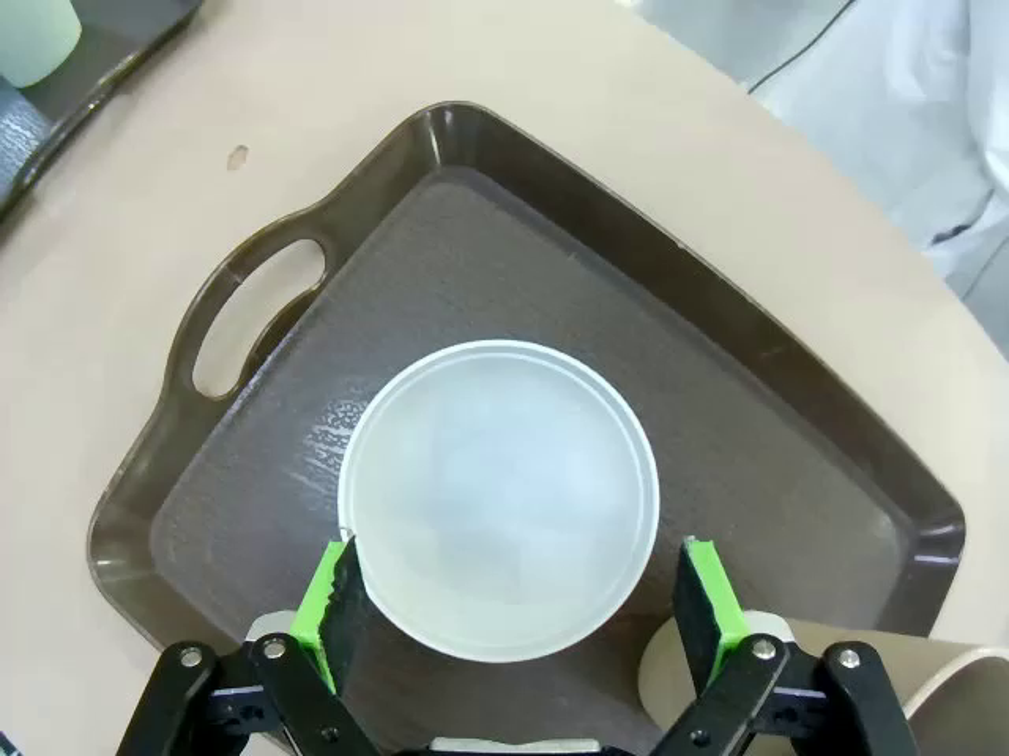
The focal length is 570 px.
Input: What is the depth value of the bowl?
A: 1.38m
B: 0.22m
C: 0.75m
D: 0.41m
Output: B
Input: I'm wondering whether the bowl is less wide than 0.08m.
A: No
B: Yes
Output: A
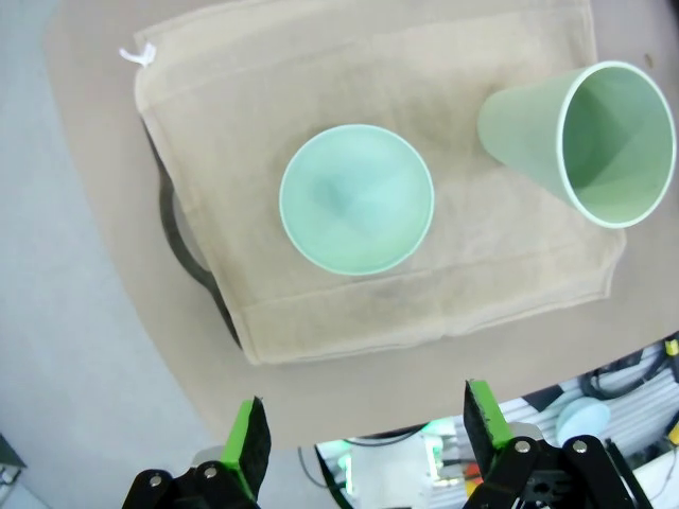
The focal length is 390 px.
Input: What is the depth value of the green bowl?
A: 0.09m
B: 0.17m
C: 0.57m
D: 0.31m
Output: D
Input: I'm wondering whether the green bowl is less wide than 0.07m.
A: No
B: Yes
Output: A
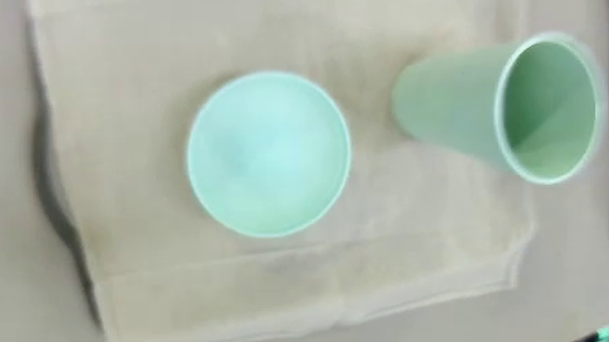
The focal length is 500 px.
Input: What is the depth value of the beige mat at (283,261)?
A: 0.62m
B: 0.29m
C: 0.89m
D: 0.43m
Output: D
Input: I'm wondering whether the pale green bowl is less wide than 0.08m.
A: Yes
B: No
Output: B
